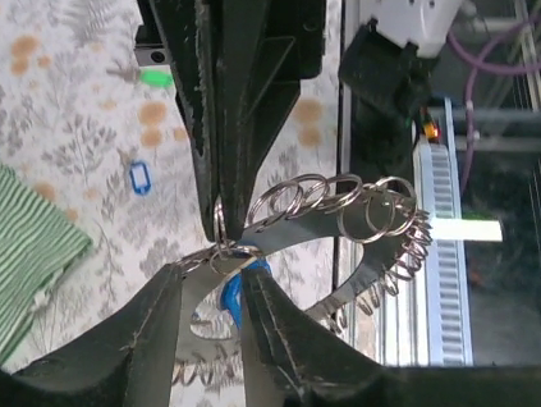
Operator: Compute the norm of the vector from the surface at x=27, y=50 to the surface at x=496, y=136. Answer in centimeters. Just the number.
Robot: 66.6
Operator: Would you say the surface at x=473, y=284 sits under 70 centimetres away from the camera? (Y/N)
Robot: Y.
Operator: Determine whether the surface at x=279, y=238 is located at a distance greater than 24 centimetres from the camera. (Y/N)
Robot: N.
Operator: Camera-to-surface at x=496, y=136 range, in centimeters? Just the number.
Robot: 61.1
